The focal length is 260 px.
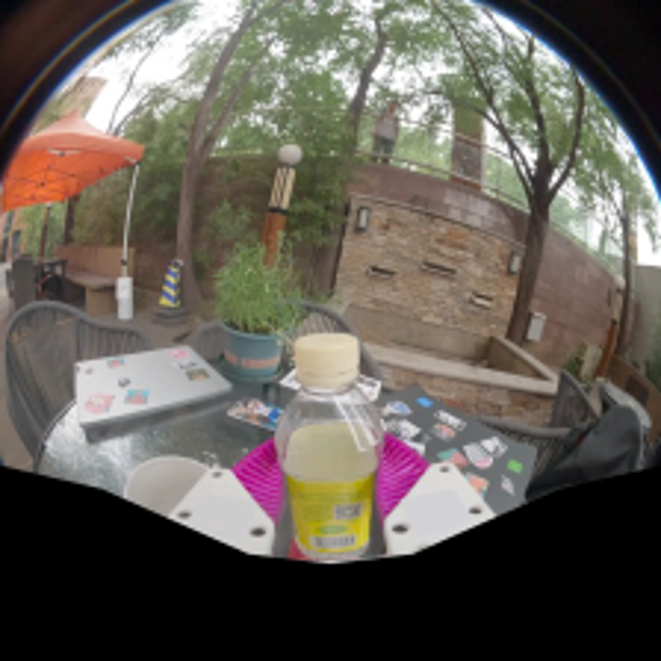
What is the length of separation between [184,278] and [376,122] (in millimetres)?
3358

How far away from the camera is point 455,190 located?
2.782m

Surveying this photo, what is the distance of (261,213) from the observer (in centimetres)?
273.0

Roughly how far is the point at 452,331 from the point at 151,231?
4.594 m

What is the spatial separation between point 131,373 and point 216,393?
0.626ft

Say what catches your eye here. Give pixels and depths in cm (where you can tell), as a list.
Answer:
- round mesh table (78, 461)
- laptop (149, 385): 37.4 cm
- potted plant (258, 305): 48.9 cm
- clear plastic bottle (331, 458)
- cup (163, 473): 17.1 cm

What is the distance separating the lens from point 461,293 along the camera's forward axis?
3048 millimetres

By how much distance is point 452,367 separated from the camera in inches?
65.35

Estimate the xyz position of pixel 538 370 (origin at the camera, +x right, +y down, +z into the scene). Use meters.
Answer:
(1.995, 0.399, 1.855)

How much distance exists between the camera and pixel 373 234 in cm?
300.2

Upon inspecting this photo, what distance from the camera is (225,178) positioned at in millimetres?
2525

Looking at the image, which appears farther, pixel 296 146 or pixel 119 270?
pixel 119 270

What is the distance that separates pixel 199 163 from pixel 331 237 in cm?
209.1

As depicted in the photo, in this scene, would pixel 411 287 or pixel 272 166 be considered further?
pixel 411 287

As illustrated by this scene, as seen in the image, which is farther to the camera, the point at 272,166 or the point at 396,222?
the point at 396,222

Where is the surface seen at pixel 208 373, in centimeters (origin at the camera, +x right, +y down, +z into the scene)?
(-25.2, 9.0, 47.6)

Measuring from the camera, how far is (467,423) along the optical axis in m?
0.445

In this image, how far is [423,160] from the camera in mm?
2749
